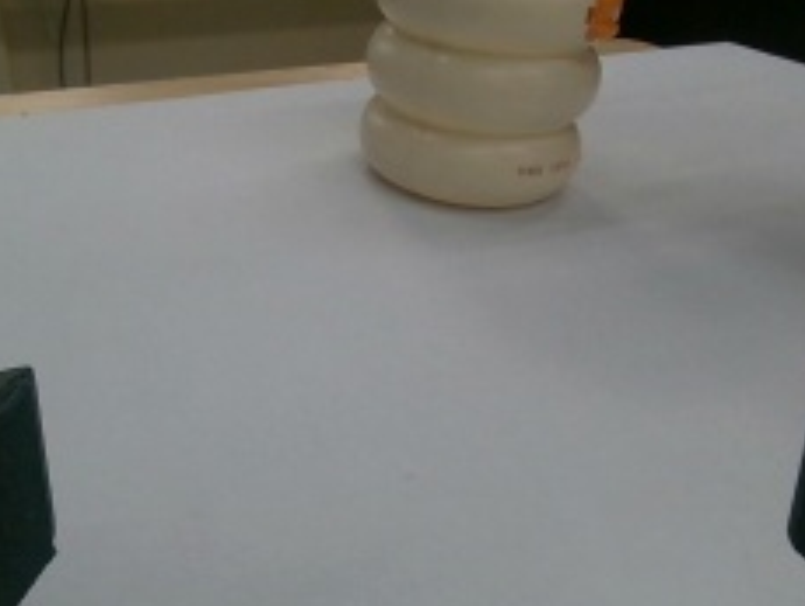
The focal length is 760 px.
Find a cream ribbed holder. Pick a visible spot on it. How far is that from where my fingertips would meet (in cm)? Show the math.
Where the fingertips would meet: pixel (407, 395), depth: about 11.2 cm
Cream ribbed holder: pixel (481, 57), depth: about 30.1 cm
Forward = object depth - fingertip depth = 30.1 - 11.2 = 18.9 cm
Right of the fingertips: about 4.6 cm
Down from the fingertips: about -13.1 cm
Total distance = sqrt(forward^2 + right^2 + down^2) = sqrt(18.9^2 + 4.6^2 + (-13.1)^2) = 23.5 cm
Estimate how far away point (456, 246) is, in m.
0.310
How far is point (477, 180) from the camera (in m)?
0.325
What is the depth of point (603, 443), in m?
0.219
